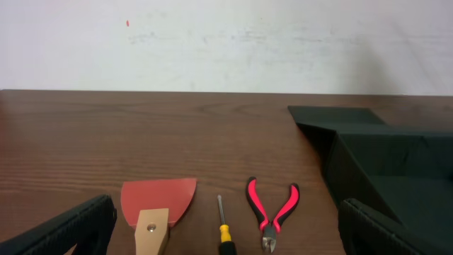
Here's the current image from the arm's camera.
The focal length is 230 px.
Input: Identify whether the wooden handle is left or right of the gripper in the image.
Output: Left.
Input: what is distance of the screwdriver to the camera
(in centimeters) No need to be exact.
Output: ~24 cm.
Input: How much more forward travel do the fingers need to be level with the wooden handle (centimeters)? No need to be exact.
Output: ~11 cm.
